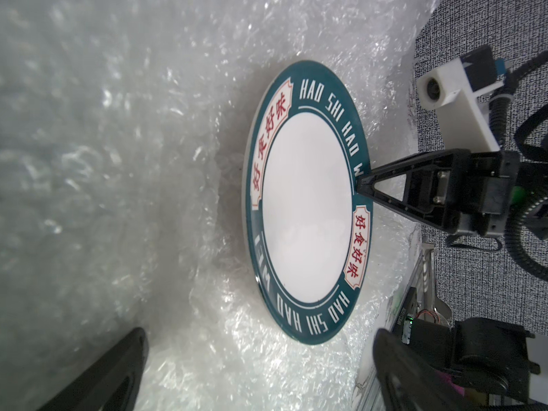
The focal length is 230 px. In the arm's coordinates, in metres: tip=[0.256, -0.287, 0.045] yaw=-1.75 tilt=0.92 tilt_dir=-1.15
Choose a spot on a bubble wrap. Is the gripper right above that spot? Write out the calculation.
Bubble wrap: pixel (89, 106)
Where the gripper would land: (208, 314)
Error right in the picture ≈ -0.051 m
Error up in the picture ≈ 0.083 m
Picture right, in the arm's axes = (cos(yaw), sin(yaw)) = (cos(-1.75), sin(-1.75)) = (-0.178, -0.984)
Picture up, in the arm's axes = (-sin(yaw), cos(yaw)) = (0.984, -0.178)
Move = error right × picture right + error up × picture up = -0.051 × (-0.178, -0.984) + 0.083 × (0.984, -0.178) = (0.091, 0.035) m
New position = tip + move = (0.256, -0.287) + (0.091, 0.035) = (0.347, -0.252) m
Length of the move = √(0.091² + 0.035²) = 0.097 m
Lined up (within 0.02 m)? 0.097 ≥ 0.02, so no
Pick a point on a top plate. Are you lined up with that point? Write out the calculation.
Top plate: pixel (306, 213)
Where the gripper would land: (208, 314)
Error right in the picture ≈ 0.080 m
Error up in the picture ≈ 0.046 m
Picture right, in the arm's axes = (cos(yaw), sin(yaw)) = (cos(-1.75), sin(-1.75)) = (-0.178, -0.984)
Picture up, in the arm's axes = (-sin(yaw), cos(yaw)) = (0.984, -0.178)
Move = error right × picture right + error up × picture up = 0.080 × (-0.178, -0.984) + 0.046 × (0.984, -0.178) = (0.031, -0.087) m
New position = tip + move = (0.256, -0.287) + (0.031, -0.087) = (0.287, -0.374) m
Length of the move = √(0.031² + (-0.087)²) = 0.092 m
Lined up (within 0.02 m)? 0.092 ≥ 0.02, so no
